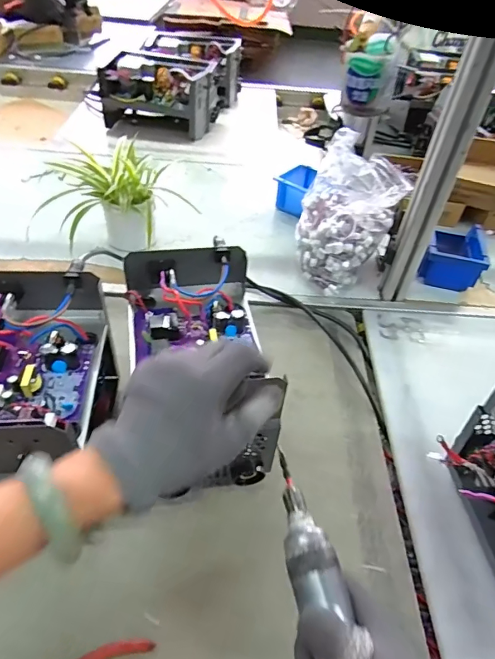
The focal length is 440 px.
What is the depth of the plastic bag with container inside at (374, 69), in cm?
52.2
